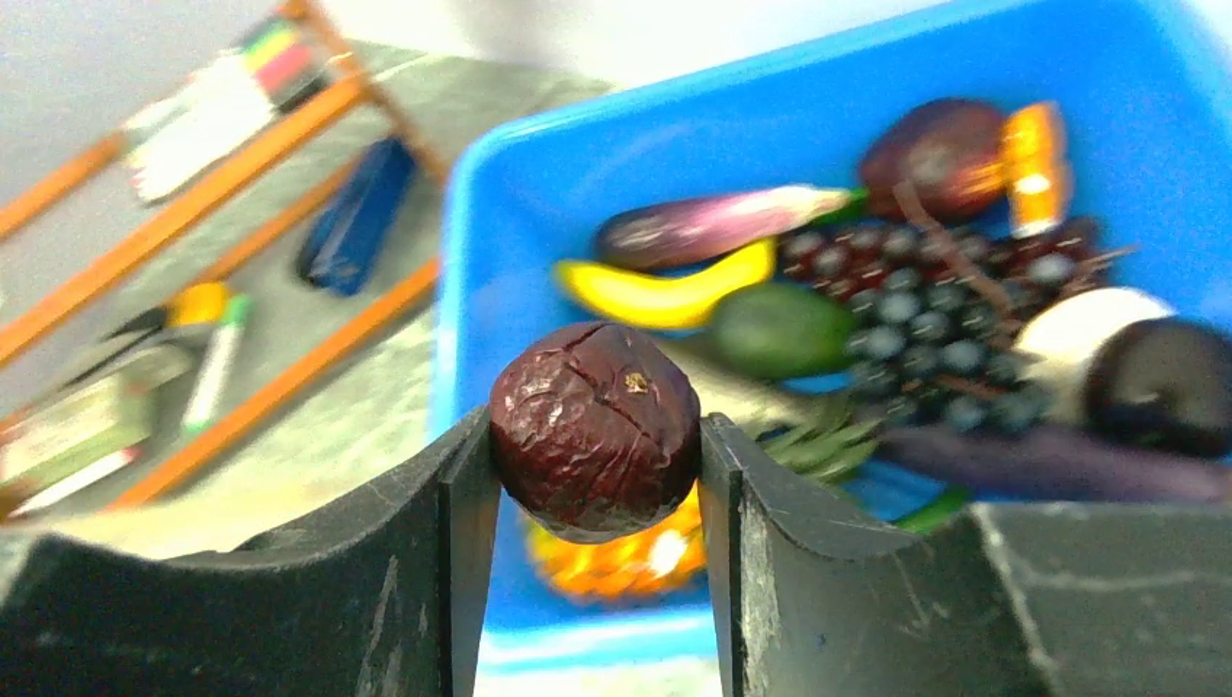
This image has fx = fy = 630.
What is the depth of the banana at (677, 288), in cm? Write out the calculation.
True span ≈ 13.3 cm
Endpoints: (574, 300), (768, 279)
Span in the image = √((768 - 574)² + (300 - 279)²) = 195 px
Distance = focal length · true span / span in the image = 630 · 13.3 / 195 = 43.0 cm
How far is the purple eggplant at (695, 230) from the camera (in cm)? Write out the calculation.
True span ≈ 16.6 cm
Endpoints: (596, 247), (845, 205)
Span in the image = √((845 - 596)² + (247 - 205)²) = 253 px
Distance = focal length · true span / span in the image = 630 · 16.6 / 253 = 41.3 cm
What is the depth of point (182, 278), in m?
0.599
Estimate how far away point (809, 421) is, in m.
0.357
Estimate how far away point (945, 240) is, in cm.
35.4
